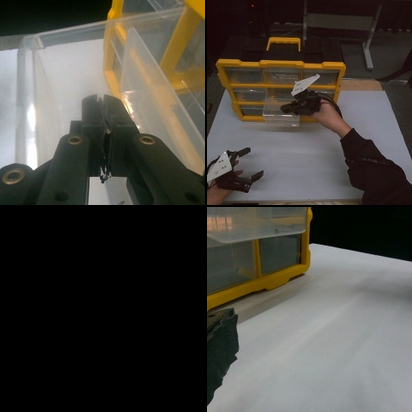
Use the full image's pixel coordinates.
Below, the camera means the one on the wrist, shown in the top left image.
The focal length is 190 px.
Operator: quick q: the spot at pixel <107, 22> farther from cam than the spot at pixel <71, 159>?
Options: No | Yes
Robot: Yes
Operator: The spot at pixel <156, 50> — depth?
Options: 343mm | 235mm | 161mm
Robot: 161mm
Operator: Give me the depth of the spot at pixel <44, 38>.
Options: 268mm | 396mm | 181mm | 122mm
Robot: 122mm
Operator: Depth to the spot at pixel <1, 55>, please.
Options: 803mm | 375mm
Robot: 375mm
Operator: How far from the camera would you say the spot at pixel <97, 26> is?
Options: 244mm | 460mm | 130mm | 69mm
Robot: 130mm
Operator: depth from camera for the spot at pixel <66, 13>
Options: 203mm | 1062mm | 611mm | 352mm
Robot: 1062mm
